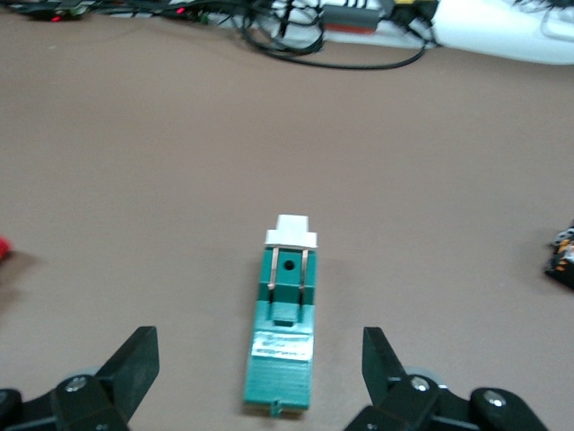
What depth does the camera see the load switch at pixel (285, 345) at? Depth: 238 millimetres.
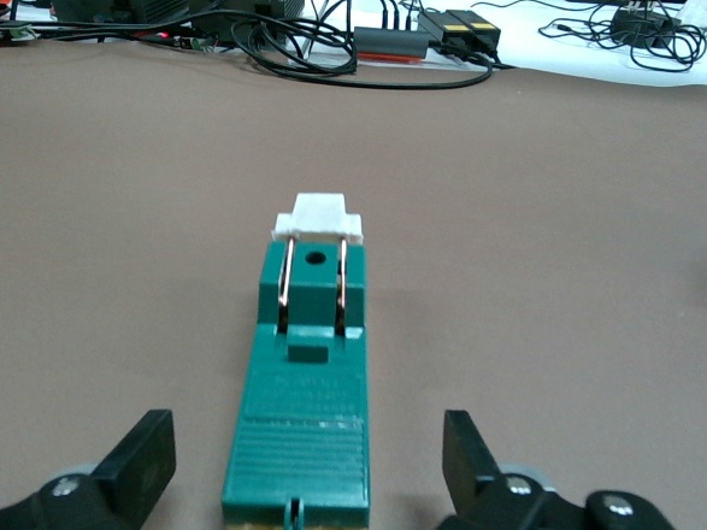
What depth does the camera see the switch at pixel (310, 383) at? Depth: 163 millimetres.
